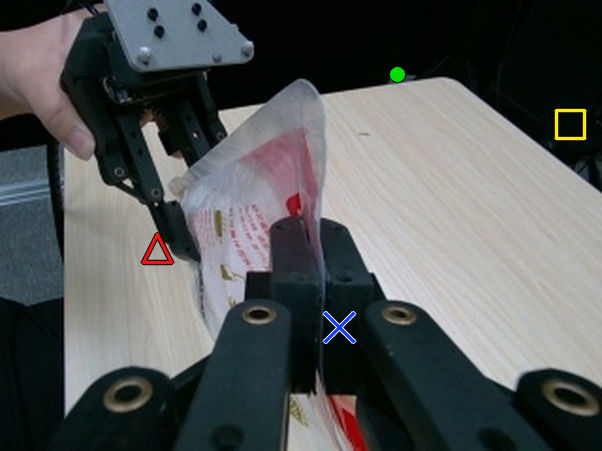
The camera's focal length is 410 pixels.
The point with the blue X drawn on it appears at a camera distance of 7.9 centimeters.
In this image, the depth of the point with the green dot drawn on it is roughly 158.6 centimeters.
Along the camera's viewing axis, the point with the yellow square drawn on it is 144.1 centimeters out.
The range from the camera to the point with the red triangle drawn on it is 39.5 centimeters.
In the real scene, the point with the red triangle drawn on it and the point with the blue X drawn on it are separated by 35.0 centimeters, point to point.
